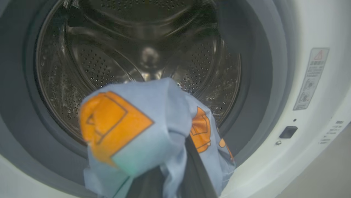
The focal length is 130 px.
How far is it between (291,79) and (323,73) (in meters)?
0.046

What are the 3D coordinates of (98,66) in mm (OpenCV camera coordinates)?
(-248, -128, 427)

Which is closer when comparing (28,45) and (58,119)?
(28,45)

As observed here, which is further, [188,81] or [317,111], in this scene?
[188,81]

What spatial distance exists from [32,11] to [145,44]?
0.329 metres

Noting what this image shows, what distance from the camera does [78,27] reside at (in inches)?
14.45

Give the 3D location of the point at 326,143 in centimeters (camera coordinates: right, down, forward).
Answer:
(24.3, 5.9, 20.5)

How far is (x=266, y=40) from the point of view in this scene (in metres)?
0.121

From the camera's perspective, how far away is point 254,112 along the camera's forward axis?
181mm

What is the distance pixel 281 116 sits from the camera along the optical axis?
0.180 meters

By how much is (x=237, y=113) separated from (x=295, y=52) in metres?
0.104

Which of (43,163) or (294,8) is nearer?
(294,8)

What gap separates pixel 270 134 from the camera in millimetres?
196

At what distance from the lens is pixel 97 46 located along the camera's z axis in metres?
0.399

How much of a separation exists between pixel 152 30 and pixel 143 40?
0.039 meters

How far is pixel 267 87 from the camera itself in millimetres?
153

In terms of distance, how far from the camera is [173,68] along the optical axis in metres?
0.462
